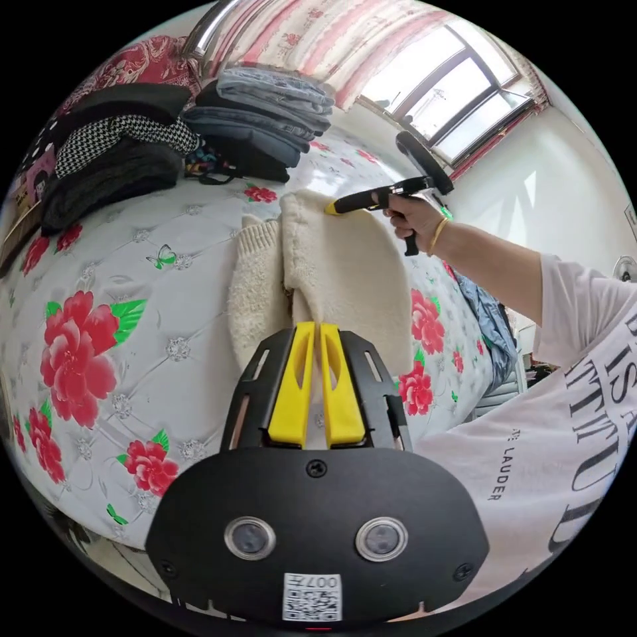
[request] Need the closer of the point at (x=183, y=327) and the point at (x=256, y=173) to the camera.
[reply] the point at (x=183, y=327)
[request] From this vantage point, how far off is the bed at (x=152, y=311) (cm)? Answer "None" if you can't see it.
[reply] roughly 21.5 cm
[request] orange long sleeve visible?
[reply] nope
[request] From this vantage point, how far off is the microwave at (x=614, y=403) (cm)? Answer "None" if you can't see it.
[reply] None
